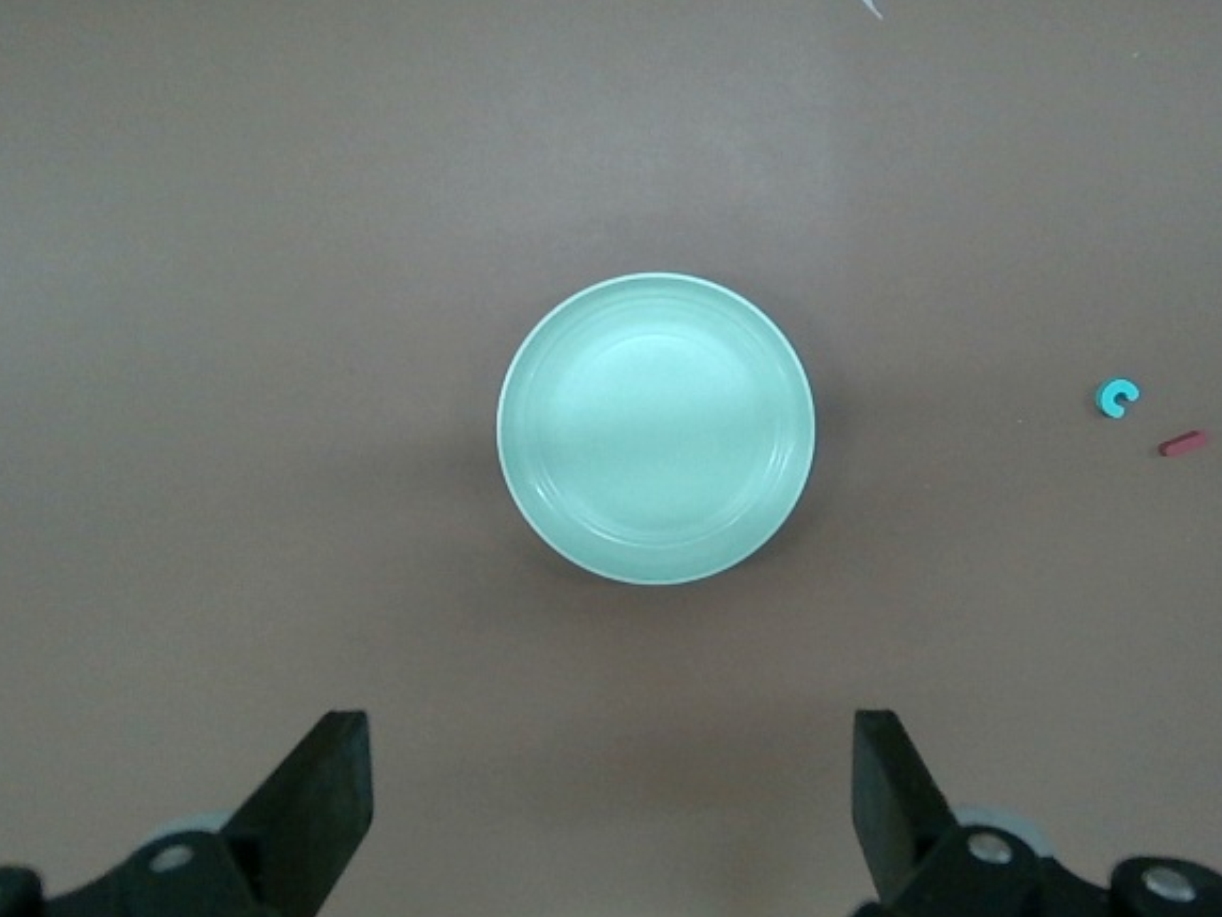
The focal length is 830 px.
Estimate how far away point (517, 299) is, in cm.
52.7
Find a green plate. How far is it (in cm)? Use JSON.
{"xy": [655, 412], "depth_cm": 53.7}
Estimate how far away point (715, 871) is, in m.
0.598
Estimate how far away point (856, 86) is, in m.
0.507
